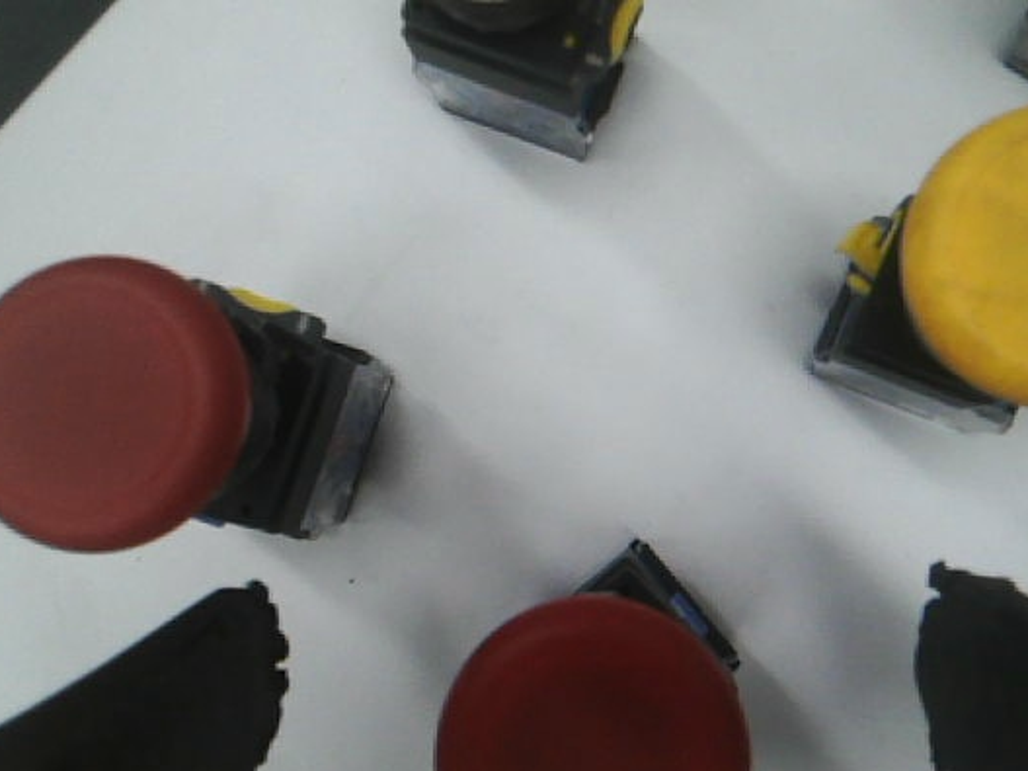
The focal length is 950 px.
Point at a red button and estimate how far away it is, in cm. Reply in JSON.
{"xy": [593, 736], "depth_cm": 11.6}
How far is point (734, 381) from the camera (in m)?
0.190
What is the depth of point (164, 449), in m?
0.119
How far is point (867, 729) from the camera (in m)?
0.184
